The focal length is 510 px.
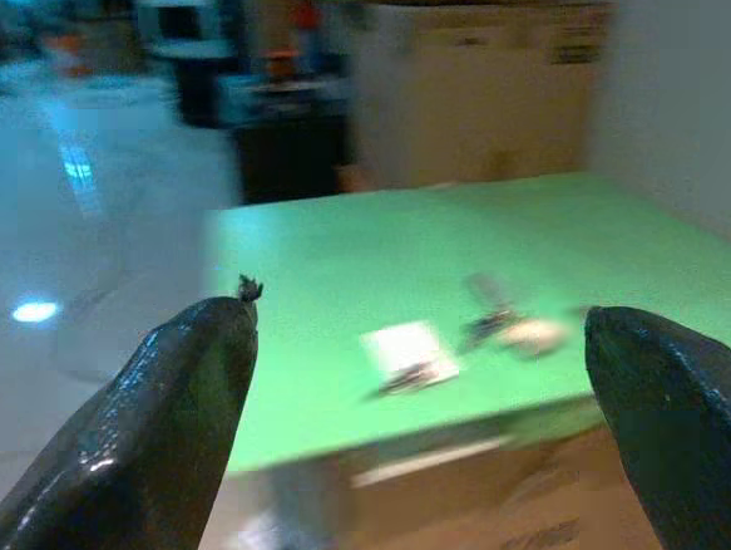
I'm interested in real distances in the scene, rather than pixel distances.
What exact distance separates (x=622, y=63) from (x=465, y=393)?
0.65 m

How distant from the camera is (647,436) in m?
0.08

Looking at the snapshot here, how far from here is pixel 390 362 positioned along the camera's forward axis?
0.46 m

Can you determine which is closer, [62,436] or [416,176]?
[62,436]

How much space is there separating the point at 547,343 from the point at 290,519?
58.7 cm

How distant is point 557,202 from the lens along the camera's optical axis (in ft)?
2.62

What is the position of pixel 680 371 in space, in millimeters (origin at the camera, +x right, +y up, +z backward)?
(45, -14, -71)

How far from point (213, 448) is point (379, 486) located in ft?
1.58

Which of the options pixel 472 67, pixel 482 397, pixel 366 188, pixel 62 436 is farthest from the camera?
pixel 366 188

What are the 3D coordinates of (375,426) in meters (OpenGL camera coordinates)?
(0.008, -0.120, -0.404)

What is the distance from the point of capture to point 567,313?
0.53 metres

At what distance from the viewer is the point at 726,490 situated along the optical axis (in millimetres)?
61

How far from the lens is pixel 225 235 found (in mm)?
743

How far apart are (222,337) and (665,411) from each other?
0.227 feet

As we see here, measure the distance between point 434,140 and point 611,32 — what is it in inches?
13.17

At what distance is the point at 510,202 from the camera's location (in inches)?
31.41

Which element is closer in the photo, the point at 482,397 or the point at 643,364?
the point at 643,364

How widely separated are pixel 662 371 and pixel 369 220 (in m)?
0.70

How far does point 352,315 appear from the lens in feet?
1.73

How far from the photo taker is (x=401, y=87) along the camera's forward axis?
81.7 centimetres

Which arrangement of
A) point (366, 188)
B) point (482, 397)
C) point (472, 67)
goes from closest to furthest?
1. point (482, 397)
2. point (472, 67)
3. point (366, 188)

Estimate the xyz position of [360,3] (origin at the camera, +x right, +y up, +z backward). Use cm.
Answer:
(-0.9, 48.8, -90.7)

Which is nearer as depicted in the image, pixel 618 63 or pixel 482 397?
pixel 482 397
